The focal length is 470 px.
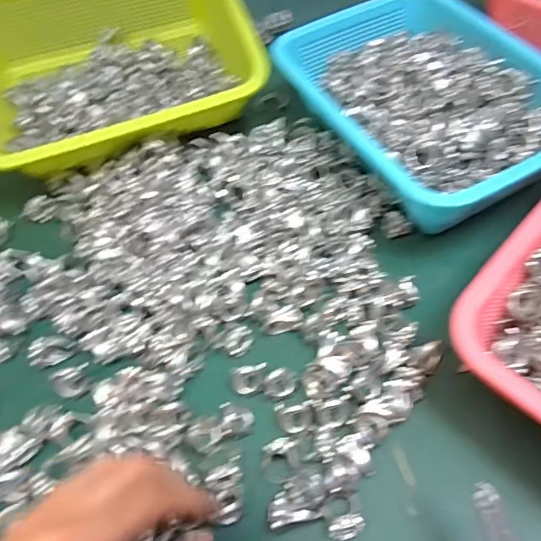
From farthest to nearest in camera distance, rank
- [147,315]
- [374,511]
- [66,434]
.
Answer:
[147,315], [66,434], [374,511]

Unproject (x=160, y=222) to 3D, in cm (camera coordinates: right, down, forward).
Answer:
(-9.2, -4.1, 41.7)

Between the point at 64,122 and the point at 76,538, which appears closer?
the point at 76,538

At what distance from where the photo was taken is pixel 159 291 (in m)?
0.377

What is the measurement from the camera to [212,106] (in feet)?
1.521

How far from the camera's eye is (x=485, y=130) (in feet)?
1.160

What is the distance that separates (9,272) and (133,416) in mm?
184

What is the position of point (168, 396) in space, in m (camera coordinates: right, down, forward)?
(-0.069, 0.087, 0.332)

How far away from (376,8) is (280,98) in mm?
134

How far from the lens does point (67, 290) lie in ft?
1.296

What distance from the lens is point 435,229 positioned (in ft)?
1.249

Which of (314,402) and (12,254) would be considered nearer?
(314,402)

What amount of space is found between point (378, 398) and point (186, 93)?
368 mm

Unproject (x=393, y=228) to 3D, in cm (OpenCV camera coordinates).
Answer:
(10.4, -3.5, 38.2)

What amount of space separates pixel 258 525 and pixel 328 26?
1.484 feet

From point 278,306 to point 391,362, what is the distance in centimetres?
9.6

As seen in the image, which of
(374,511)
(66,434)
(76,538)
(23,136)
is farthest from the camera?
(23,136)

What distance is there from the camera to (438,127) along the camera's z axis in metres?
0.363

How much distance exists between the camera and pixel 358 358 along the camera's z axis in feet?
1.049

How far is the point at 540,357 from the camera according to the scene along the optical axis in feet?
0.834

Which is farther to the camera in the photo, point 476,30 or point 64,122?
point 64,122

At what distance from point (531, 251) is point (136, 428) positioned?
285mm

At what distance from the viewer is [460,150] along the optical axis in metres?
0.358
